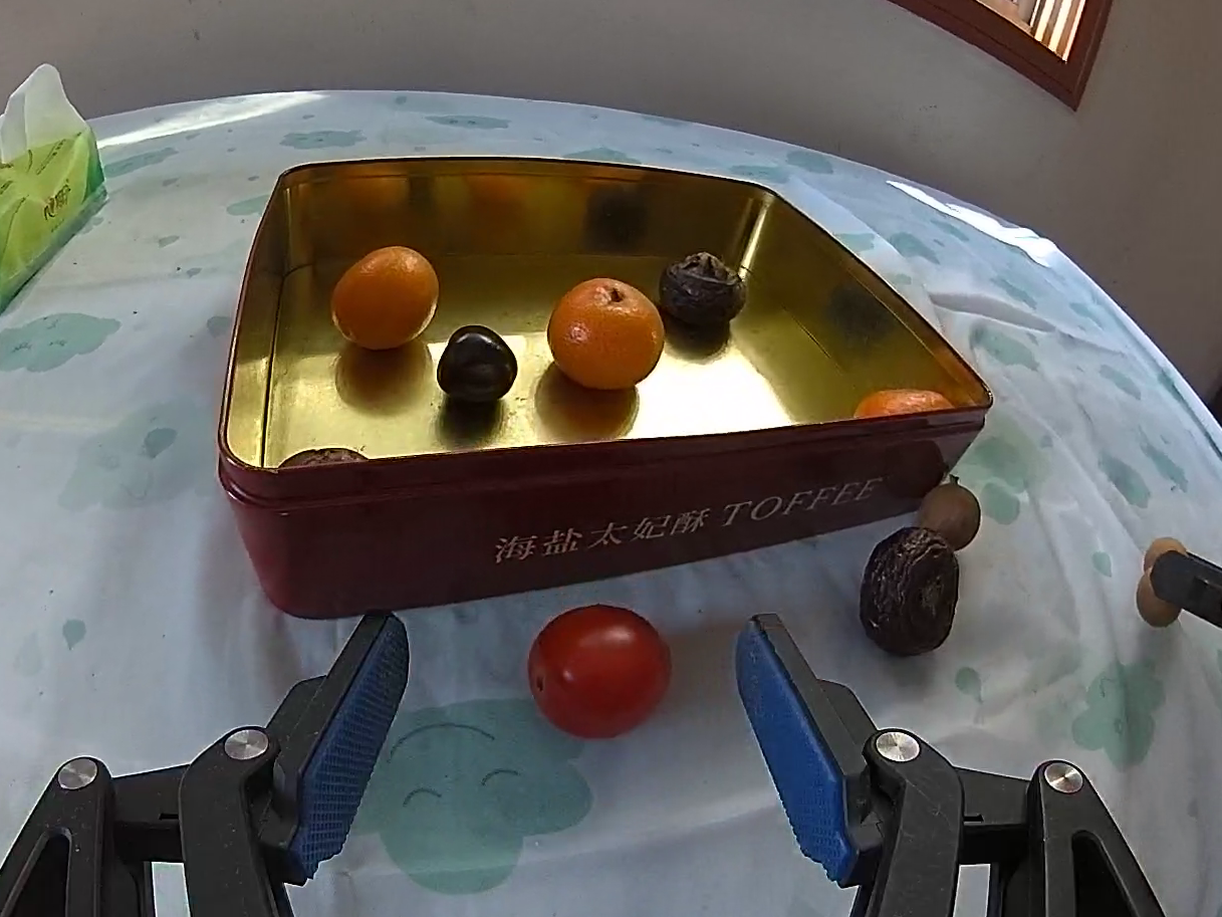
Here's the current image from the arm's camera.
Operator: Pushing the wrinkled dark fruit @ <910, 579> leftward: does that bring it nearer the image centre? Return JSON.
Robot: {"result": "yes"}
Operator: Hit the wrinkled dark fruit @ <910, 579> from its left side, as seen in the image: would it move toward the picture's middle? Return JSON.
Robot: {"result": "no"}
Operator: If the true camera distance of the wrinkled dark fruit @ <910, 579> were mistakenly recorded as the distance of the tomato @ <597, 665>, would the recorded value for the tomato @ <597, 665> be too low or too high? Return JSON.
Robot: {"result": "too high"}
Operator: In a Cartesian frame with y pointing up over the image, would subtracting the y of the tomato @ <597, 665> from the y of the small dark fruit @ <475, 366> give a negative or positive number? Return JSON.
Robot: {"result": "positive"}
